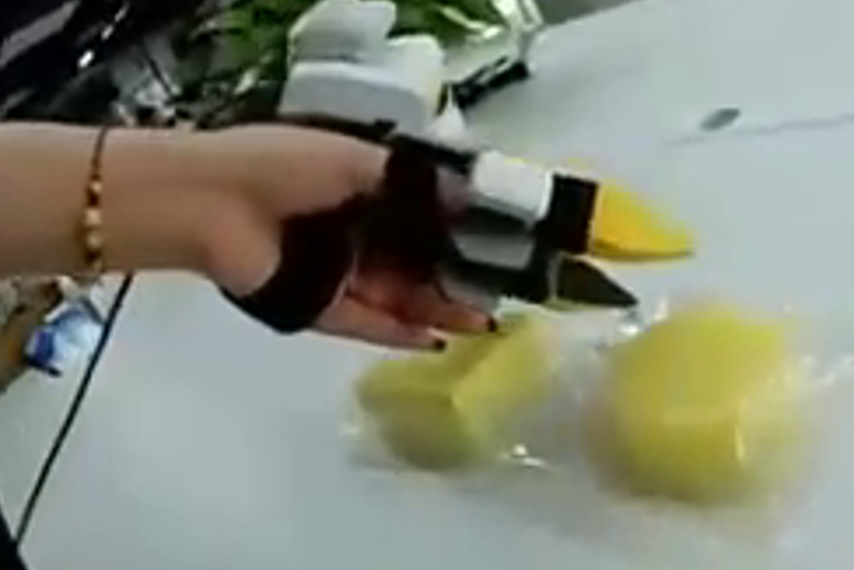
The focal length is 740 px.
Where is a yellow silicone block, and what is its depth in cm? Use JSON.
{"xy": [442, 410], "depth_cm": 36.5}
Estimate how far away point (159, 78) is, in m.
5.292
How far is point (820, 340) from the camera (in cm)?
30.7
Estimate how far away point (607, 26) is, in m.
1.103
